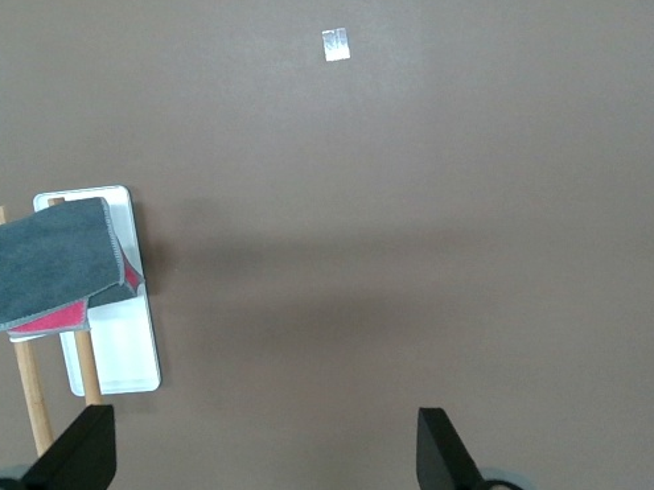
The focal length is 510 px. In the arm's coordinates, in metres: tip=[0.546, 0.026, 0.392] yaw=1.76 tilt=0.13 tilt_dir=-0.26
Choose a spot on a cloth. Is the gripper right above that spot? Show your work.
Cloth: pixel (37, 264)
Going straight down, the gripper lands at: (311, 206)
Error right in the picture ≈ -0.232 m
Error up in the picture ≈ -0.023 m
Picture right, in the arm's axes = (cos(yaw), sin(yaw)) = (cos(1.76), sin(1.76)) = (-0.188, 0.982)
Picture up, in the arm's axes = (-sin(yaw), cos(yaw)) = (-0.982, -0.188)
Move = error right × picture right + error up × picture up = -0.232 × (-0.188, 0.982) + (-0.023) × (-0.982, -0.188) = (0.066, -0.224) m
Goal = tip + move = (0.546, 0.026) + (0.066, -0.224) = (0.612, -0.198) m
Length of the move = √(0.066² + (-0.224)²) = 0.234 m
Lined up (within 0.02 m)? 0.234 ≥ 0.02, so no
